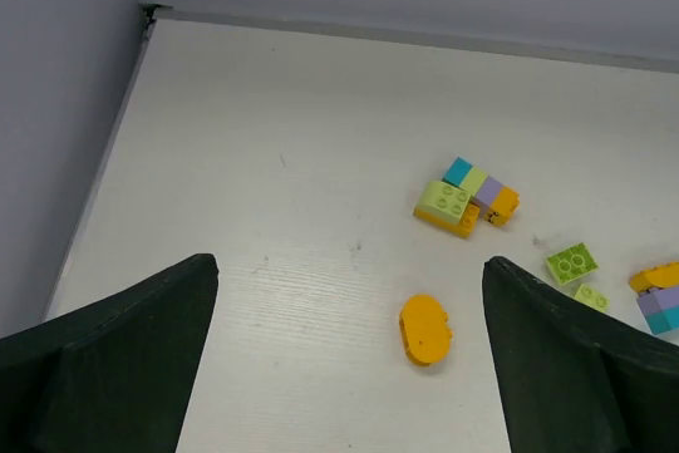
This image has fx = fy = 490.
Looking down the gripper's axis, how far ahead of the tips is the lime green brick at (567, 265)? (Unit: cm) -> 19 cm
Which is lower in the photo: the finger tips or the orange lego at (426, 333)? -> the orange lego at (426, 333)
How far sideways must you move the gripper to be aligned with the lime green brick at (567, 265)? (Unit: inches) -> right: 8 in
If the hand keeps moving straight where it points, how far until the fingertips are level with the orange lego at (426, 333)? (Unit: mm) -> 117 mm
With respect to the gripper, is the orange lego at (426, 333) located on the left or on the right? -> right
